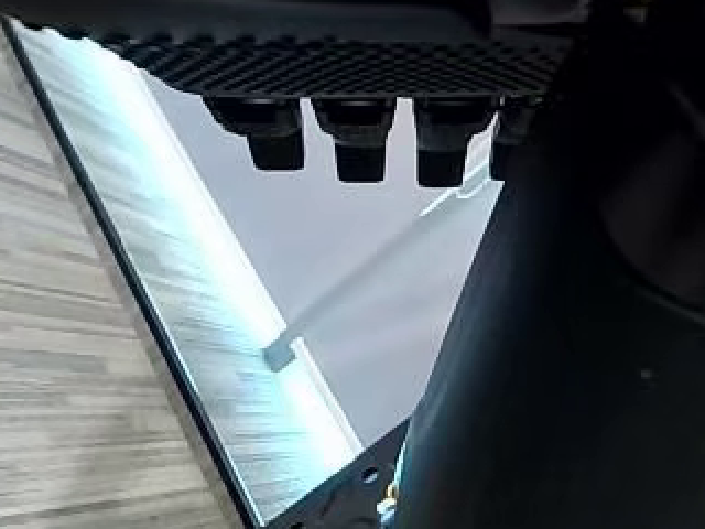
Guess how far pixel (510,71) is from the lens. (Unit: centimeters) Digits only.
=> 7.7
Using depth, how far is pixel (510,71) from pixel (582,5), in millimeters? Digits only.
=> 19
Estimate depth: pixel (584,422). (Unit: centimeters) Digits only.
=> 6.4
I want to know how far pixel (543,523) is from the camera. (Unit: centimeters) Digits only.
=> 7.1
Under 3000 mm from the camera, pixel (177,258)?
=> Yep
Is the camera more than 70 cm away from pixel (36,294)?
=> Yep
